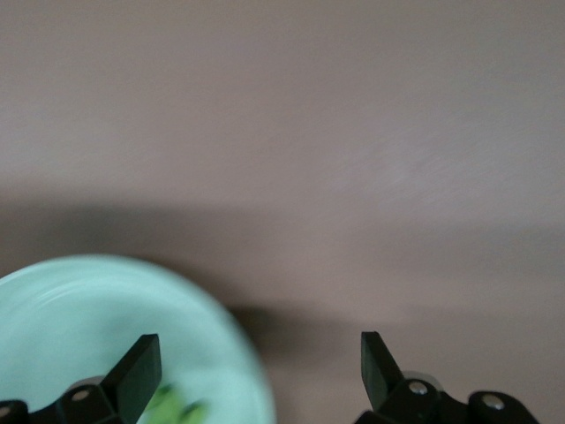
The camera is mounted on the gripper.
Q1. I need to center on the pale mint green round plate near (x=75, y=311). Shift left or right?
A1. left

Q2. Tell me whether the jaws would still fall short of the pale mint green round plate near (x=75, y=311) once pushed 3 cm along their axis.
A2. Yes

